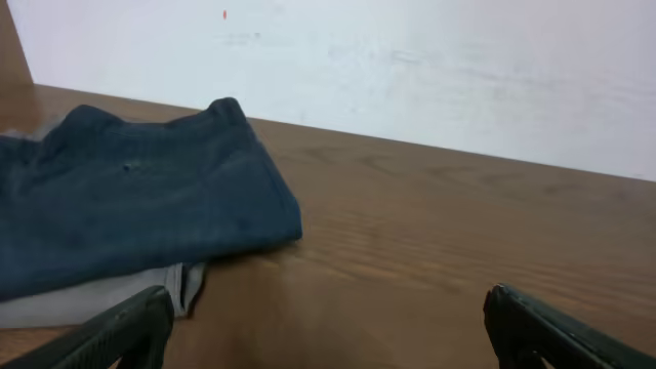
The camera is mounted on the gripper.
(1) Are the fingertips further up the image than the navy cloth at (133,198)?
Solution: no
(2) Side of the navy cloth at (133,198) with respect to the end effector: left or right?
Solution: left
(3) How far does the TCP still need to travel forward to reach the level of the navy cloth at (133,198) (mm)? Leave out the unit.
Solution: 174
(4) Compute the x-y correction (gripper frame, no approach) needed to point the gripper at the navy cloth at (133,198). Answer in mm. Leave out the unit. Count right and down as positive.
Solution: (-165, 60)
